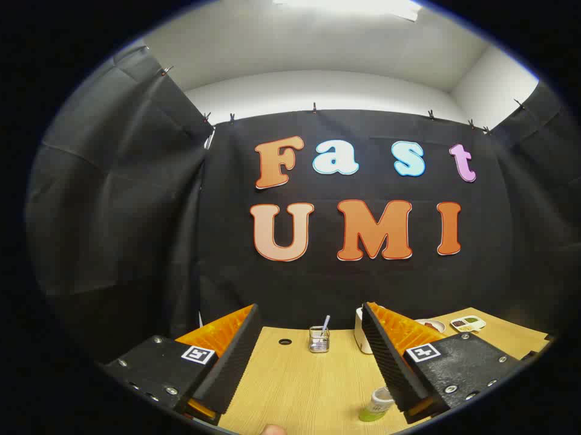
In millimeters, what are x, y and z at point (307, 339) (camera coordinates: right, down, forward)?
(52, 561, 654)

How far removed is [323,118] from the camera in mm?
1042

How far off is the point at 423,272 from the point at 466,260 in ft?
1.022

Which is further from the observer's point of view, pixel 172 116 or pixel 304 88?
pixel 304 88

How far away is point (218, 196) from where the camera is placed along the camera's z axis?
0.993 m

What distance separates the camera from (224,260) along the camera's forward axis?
0.903m

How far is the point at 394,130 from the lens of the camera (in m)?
0.956

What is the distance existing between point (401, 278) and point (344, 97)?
4.468ft

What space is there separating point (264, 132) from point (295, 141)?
0.211 metres

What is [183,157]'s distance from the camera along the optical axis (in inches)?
35.39

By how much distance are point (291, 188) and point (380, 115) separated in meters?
0.802

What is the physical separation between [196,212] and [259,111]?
88.5 cm

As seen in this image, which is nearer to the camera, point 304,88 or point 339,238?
point 339,238

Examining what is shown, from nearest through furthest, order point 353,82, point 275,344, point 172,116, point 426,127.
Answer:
point 275,344 < point 172,116 < point 426,127 < point 353,82

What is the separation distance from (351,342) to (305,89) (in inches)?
70.40

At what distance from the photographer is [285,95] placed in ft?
3.957

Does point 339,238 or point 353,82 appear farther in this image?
point 353,82

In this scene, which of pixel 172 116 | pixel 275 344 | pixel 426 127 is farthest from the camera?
pixel 426 127

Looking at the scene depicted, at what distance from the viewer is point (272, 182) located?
38.17 inches

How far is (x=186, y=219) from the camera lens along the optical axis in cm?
89.2

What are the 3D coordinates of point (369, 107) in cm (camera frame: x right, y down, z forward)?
(50.6, -87.3, 107.1)

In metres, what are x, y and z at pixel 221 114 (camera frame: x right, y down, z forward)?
(-0.546, -0.894, 1.248)

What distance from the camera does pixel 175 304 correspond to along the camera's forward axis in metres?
0.713
